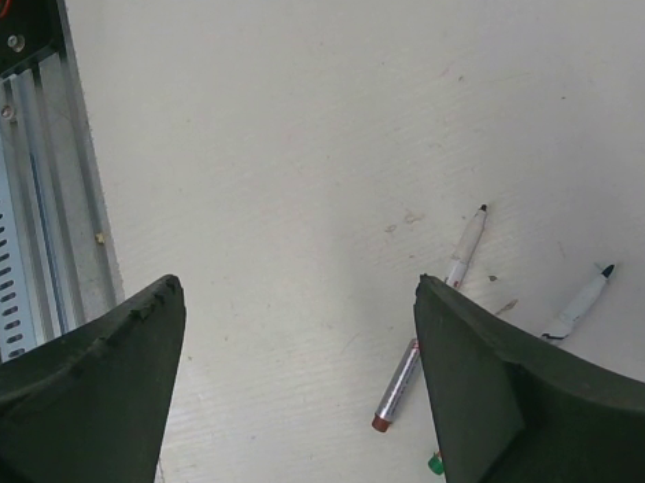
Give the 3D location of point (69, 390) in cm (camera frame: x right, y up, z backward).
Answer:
(-3.6, -2.1, -7.6)

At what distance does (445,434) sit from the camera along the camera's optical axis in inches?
4.75

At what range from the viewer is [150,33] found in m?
0.37

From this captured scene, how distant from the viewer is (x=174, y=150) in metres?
0.36

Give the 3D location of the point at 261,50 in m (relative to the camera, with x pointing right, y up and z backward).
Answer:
(-0.039, 0.124, -0.340)

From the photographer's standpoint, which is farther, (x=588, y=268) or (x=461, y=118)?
(x=461, y=118)

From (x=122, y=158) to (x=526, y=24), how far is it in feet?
0.89

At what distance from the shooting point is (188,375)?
1.117ft

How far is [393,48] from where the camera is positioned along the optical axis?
30.9 cm

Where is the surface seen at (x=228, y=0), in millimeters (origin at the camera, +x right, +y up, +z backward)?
(-63, 163, -352)

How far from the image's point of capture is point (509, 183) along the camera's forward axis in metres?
0.28

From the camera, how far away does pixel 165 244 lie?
355mm

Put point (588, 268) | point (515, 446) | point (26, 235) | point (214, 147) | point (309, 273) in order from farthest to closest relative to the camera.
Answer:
1. point (26, 235)
2. point (214, 147)
3. point (309, 273)
4. point (588, 268)
5. point (515, 446)

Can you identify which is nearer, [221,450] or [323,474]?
[323,474]

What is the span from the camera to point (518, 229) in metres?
0.28

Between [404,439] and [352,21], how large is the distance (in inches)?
9.57

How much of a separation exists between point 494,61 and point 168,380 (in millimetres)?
244

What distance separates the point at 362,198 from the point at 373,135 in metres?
0.04

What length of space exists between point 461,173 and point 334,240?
8.1 centimetres

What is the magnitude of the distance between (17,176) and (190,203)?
6.58 inches

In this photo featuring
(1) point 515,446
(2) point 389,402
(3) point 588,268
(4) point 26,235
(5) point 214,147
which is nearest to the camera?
(1) point 515,446

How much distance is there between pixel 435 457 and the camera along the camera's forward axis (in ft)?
0.91

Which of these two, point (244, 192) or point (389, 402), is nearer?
point (389, 402)
